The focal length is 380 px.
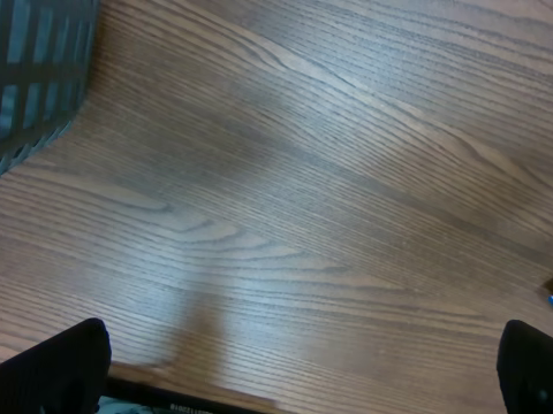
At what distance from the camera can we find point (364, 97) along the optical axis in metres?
0.32

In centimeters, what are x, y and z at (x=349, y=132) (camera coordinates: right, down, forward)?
(6.5, -6.6, 32.9)

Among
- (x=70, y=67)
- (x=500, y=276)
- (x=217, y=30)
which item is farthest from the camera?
(x=500, y=276)

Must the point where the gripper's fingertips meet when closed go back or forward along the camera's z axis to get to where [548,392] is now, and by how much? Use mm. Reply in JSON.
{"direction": "back", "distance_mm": 27}

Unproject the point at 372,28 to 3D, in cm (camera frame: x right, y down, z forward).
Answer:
(7.9, -14.7, 30.2)

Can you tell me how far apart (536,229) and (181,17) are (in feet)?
1.30

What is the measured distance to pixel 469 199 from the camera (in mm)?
359

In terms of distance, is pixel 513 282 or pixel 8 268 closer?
pixel 8 268

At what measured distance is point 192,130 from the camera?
319 mm

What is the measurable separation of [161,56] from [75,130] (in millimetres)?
93

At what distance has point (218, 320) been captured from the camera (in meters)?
0.38

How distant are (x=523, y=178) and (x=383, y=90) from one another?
0.17m

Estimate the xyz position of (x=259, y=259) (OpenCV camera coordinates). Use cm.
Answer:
(-1.5, 5.0, 36.3)

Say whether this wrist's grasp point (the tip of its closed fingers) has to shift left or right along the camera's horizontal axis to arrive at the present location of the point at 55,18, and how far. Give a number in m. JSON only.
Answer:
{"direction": "left", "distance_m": 0.120}

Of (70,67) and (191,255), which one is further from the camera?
(191,255)

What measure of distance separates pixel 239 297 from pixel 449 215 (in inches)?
8.87

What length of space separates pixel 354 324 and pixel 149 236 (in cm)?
22.8

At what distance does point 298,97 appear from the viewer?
1.037ft

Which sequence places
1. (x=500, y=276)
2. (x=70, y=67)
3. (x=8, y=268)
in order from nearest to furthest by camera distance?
(x=70, y=67), (x=8, y=268), (x=500, y=276)

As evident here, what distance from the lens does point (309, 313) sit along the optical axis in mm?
387

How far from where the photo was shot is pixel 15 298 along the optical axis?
359mm

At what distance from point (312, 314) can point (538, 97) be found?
302 millimetres

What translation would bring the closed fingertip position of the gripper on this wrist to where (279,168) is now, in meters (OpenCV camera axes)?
(-0.002, -0.068, 0.240)

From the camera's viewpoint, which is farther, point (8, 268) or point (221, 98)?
point (8, 268)

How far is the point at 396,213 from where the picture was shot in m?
0.36

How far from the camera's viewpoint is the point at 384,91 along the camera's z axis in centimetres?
31.9

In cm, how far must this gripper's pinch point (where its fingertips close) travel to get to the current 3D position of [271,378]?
35.3
